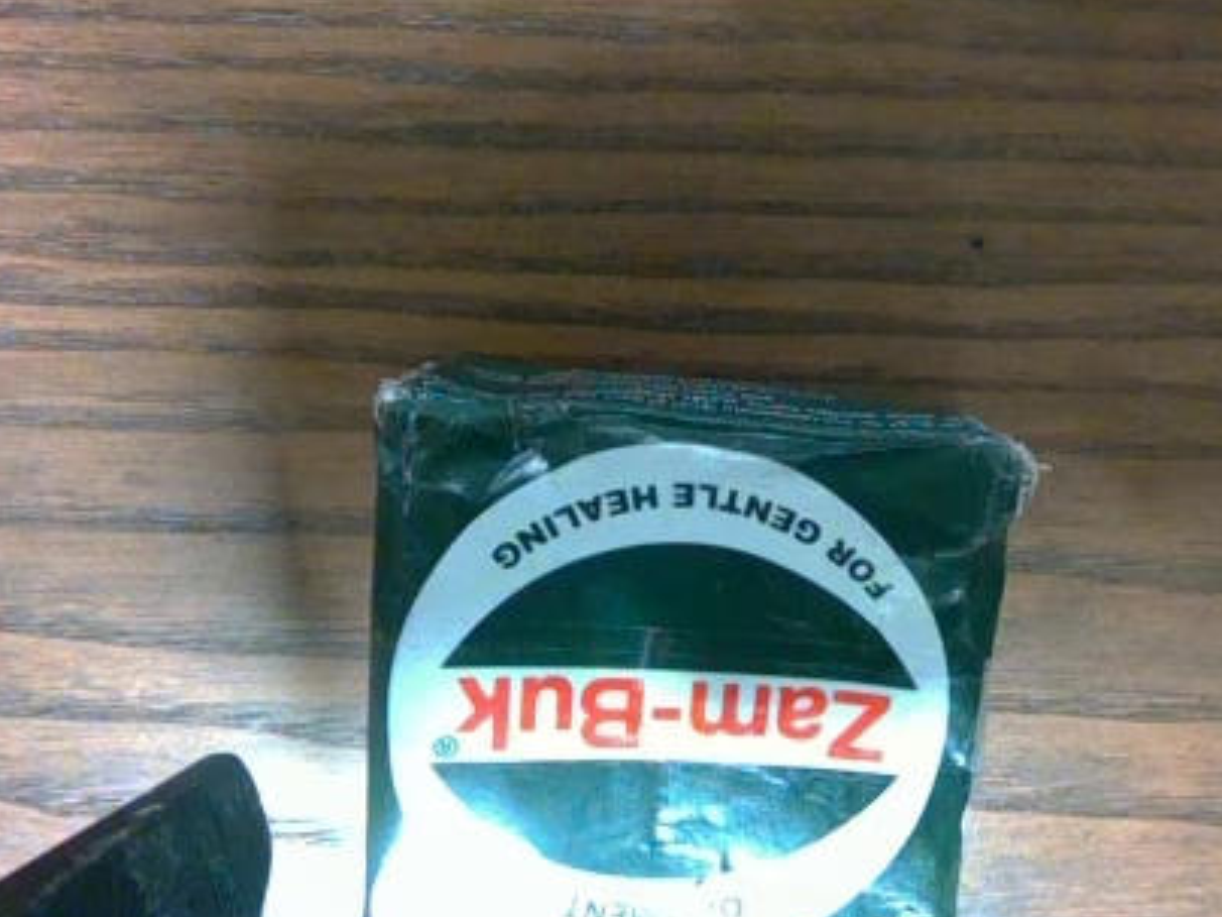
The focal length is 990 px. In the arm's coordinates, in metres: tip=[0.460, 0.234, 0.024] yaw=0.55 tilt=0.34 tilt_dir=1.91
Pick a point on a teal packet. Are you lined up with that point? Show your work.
Teal packet: pixel (691, 561)
Where the gripper would land: (728, 802)
Gap right in the picture ≈ -0.004 m
Gap up in the picture ≈ 0.024 m
Picture right, in the arm's axes = (cos(yaw), sin(yaw)) = (cos(0.55), sin(0.55)) = (0.853, 0.523)
Picture up, in the arm's axes = (-sin(yaw), cos(yaw)) = (-0.523, 0.853)
Move = gap right * picture right + gap up * picture up = -0.004 * (0.853, 0.523) + 0.024 * (-0.523, 0.853) = (-0.016, 0.018) m
Target = tip + move = (0.460, 0.234) + (-0.016, 0.018) = (0.444, 0.252) m
Length of the move = sqrt((-0.016)^2 + 0.018^2) = 0.024 m
Lined up (within 0.02 m)? 0.024 >= 0.02, so no
